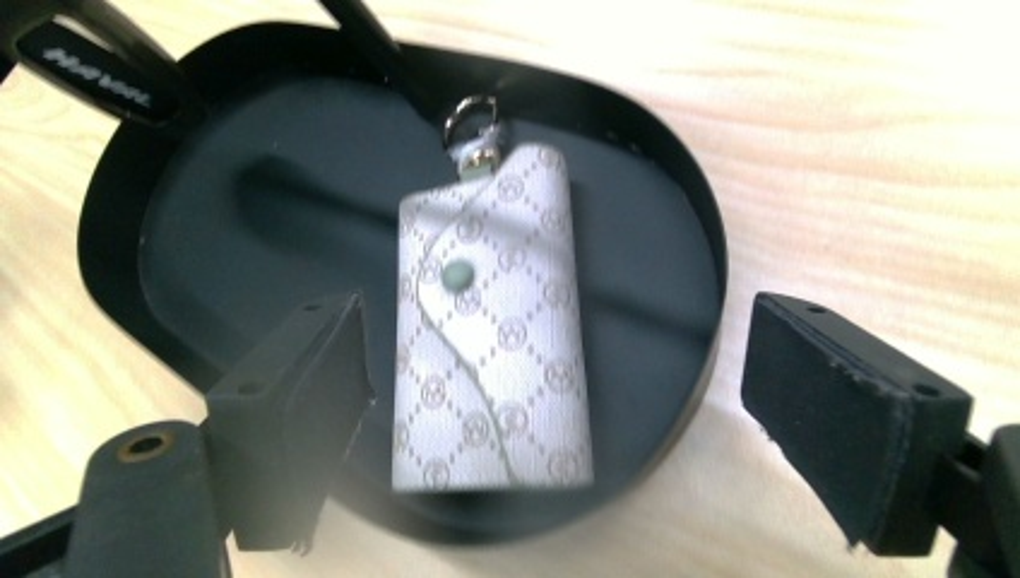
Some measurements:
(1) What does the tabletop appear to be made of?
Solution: Light wood or wood-effect laminate
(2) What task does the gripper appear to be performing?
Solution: The gripper appears to be picking up or placing a patterned pouch in a black pan.
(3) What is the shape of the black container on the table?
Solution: The black container has an elongated, rounded shape with curved ends.
(4) How long is the pouch at (x=494, y=319) at its longest point?
Solution: approx. 0.102 m
(5) How broad is the pouch at (x=494, y=319)?
Solution: approx. 0.058 m
